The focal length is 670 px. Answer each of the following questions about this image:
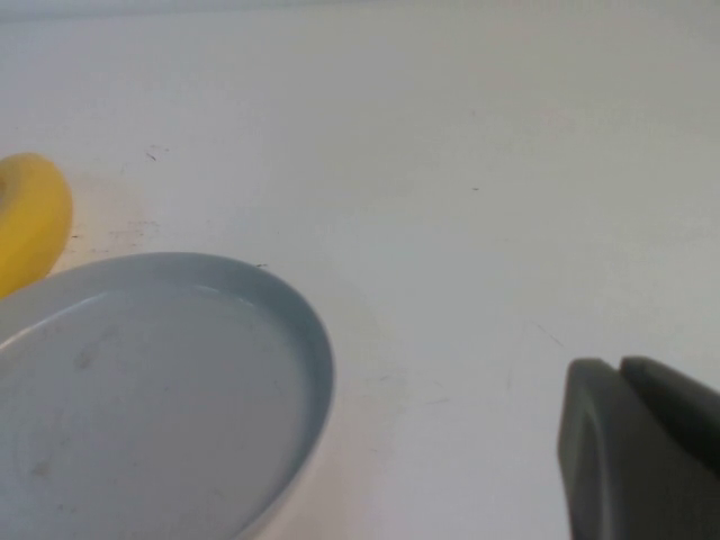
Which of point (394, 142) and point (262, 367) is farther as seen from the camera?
point (394, 142)

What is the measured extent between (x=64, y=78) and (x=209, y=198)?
212 mm

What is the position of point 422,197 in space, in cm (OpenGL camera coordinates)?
(4.3, 4.8, -40.6)

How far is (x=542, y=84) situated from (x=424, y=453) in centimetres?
36.2

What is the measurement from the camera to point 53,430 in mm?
271

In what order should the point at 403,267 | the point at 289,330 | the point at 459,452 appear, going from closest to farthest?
the point at 459,452 < the point at 289,330 < the point at 403,267

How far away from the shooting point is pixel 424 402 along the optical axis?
0.286 m

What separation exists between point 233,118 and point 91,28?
0.222 metres

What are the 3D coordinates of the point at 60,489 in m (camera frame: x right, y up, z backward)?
(-0.106, -0.078, -0.250)

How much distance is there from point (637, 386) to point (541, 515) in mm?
161

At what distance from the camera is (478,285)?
34.4cm

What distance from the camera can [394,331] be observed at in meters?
0.318

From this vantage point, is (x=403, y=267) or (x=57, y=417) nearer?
(x=57, y=417)

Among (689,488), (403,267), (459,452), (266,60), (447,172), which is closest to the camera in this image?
(689,488)

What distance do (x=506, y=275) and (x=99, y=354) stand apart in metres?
0.201

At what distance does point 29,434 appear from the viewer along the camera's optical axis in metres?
0.269

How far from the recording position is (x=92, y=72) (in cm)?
53.3

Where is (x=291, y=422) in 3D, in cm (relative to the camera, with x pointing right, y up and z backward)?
(-2.3, -5.8, -27.2)

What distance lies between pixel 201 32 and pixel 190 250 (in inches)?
12.43

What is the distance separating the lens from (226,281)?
0.326 meters

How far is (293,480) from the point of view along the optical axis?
243 mm

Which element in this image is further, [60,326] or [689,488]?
[60,326]

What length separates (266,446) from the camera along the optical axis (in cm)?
26.4
